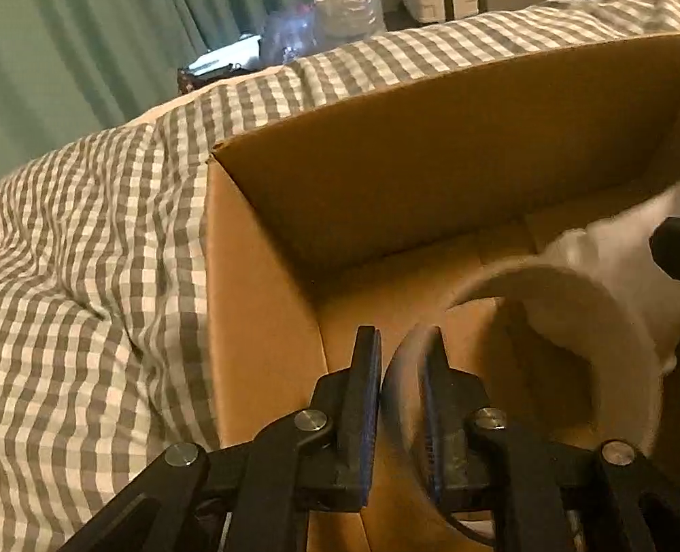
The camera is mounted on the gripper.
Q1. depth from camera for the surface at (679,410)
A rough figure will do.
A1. 0.14 meters

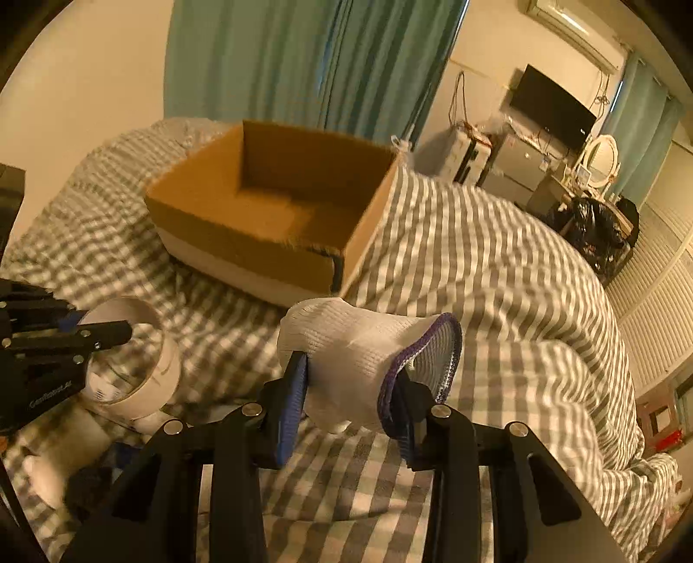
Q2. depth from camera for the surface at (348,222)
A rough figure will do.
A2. 0.35 meters

